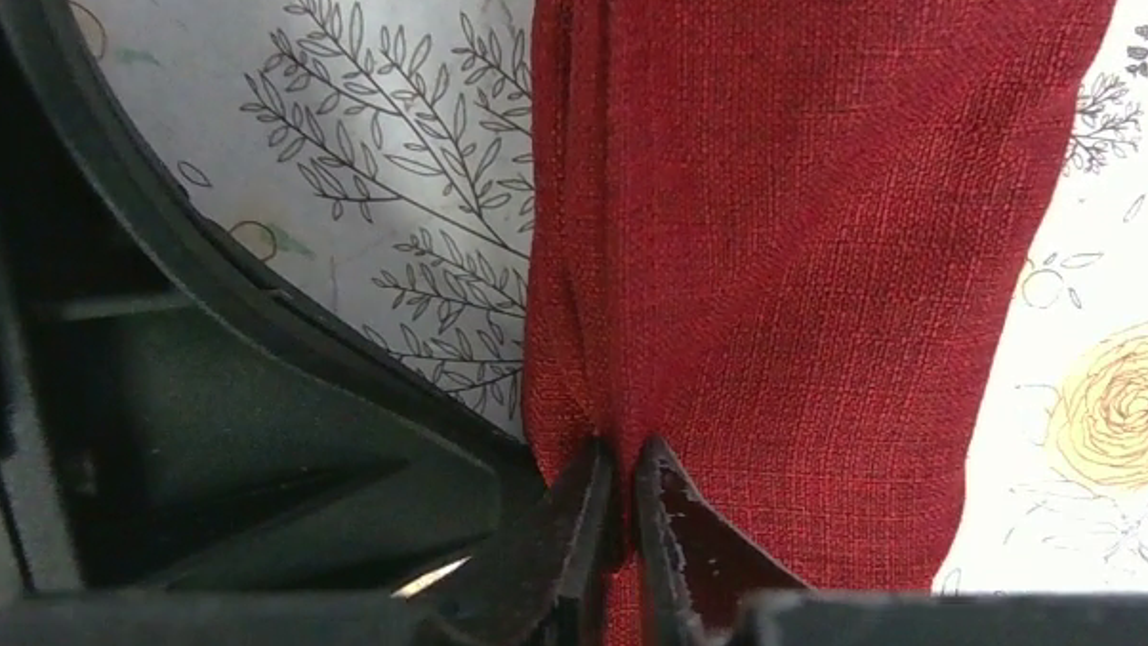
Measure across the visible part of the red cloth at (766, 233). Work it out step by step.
Real size ≈ 9.0 cm
Opposite edges: (539, 230), (1031, 238)
Size in pixels = √((1031 − 539)² + (238 − 230)²) = 492 px
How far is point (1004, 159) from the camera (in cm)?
14.4
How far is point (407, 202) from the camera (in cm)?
14.7
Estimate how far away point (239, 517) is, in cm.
12.1
